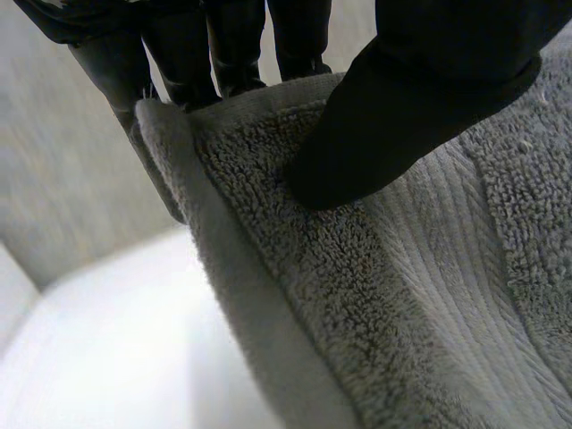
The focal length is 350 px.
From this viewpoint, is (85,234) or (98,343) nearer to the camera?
(98,343)

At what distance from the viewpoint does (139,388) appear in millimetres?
315

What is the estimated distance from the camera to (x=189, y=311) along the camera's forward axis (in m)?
0.396

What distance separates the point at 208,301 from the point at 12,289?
33.8cm

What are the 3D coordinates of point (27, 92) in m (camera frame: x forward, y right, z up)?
(0.489, -0.365, 0.176)

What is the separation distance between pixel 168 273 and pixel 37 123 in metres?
0.290

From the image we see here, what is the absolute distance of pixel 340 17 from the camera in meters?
0.575

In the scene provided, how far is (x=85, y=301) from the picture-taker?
1.687 feet

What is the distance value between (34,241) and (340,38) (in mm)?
597

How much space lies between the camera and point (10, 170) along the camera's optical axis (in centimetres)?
51.3

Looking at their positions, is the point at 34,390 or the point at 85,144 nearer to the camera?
the point at 34,390

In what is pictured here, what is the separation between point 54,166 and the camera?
52.8 centimetres

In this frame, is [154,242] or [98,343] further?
[154,242]

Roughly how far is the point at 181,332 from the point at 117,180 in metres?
0.309

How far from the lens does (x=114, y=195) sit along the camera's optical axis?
565mm

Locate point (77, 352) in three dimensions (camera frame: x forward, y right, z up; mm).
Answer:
(401, -242, -156)

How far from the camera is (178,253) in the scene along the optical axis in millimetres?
552
